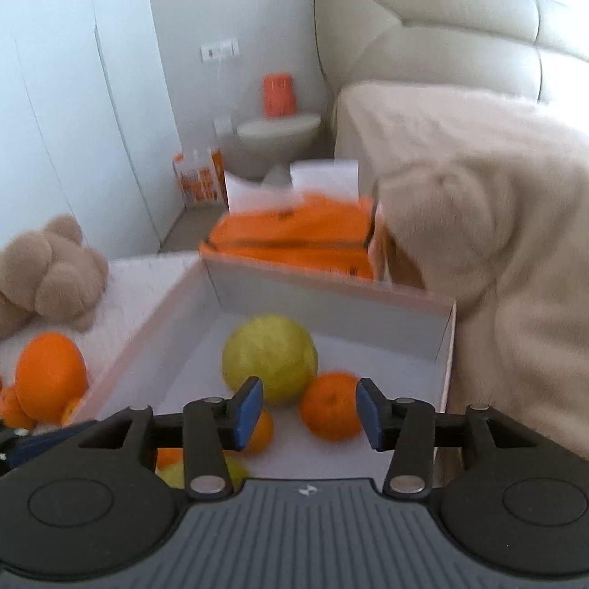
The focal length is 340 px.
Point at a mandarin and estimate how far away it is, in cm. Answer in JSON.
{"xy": [331, 404], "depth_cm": 19.1}
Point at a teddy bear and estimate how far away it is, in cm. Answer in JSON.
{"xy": [36, 276], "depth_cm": 26.0}
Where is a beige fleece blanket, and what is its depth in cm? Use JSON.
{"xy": [531, 280], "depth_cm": 15.9}
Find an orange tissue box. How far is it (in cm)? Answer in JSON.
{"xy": [295, 240], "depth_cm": 25.6}
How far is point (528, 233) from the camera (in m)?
0.162
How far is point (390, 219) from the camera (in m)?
0.214
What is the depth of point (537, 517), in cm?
3.9
